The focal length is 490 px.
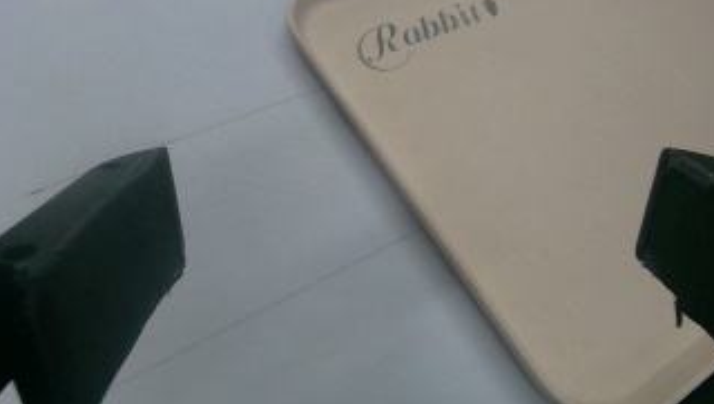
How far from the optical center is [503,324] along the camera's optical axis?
0.188 m

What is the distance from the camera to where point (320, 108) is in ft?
0.794

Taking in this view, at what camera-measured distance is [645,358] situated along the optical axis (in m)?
0.194

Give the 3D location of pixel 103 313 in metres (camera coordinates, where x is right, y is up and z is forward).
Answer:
(-0.036, -0.016, 0.070)

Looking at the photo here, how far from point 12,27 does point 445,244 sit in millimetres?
236

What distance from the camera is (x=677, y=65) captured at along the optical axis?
0.909 ft

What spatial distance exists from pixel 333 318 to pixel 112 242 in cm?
13.0

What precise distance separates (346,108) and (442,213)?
68 millimetres

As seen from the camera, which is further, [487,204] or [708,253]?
[487,204]

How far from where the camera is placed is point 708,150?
9.79 inches

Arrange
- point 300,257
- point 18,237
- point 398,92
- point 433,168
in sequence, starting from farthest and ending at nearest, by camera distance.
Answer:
1. point 398,92
2. point 433,168
3. point 300,257
4. point 18,237

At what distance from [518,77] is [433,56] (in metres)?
0.048

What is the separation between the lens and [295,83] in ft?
0.813

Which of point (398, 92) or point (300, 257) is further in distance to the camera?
point (398, 92)

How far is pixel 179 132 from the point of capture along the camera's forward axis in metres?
0.228

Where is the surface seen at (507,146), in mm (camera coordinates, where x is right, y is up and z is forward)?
(76, 28, 239)

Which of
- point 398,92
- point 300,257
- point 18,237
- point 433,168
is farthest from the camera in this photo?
point 398,92

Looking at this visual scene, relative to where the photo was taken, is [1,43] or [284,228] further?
[1,43]

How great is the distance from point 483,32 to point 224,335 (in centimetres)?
21.2

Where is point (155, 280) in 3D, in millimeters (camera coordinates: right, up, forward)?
(-34, -13, 84)

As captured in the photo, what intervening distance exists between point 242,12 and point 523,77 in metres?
0.157

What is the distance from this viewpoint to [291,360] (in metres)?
0.183

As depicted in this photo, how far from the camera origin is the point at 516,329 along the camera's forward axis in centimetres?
19.6
